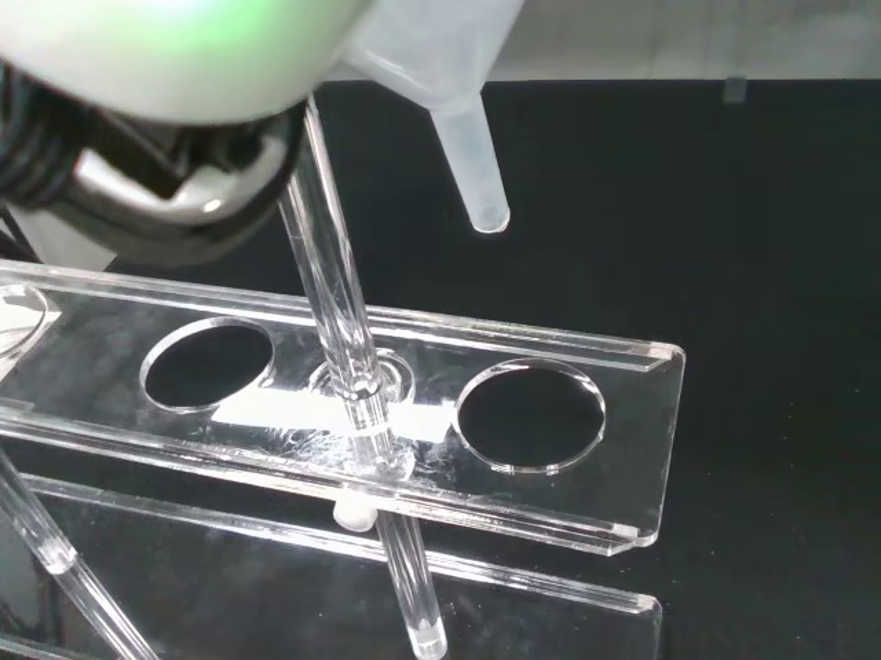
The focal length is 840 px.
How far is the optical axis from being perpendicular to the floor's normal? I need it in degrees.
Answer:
Around 41 degrees.
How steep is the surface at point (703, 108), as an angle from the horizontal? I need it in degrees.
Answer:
Around 0 degrees.
